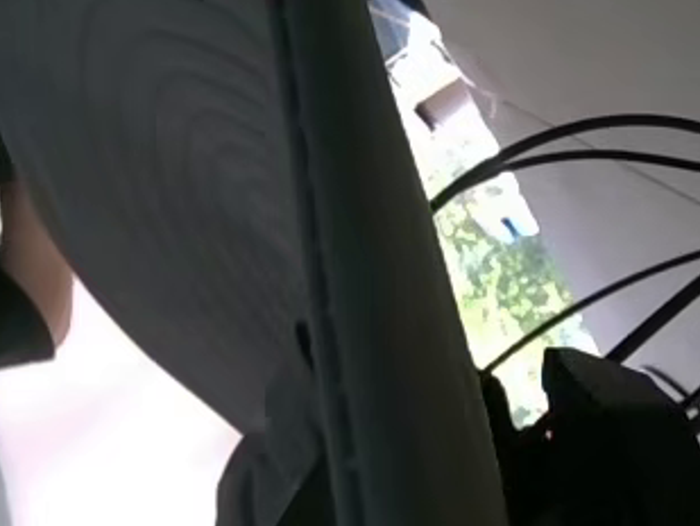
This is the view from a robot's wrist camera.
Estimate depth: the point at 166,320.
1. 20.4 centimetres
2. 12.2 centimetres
1.

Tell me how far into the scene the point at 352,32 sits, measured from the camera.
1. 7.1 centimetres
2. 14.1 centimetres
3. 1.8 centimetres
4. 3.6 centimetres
1.

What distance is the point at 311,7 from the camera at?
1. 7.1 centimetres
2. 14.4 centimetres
1.

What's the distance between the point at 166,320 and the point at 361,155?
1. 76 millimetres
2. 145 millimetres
2.

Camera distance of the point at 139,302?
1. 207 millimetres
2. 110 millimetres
1.

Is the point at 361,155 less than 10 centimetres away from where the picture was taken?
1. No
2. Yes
2.

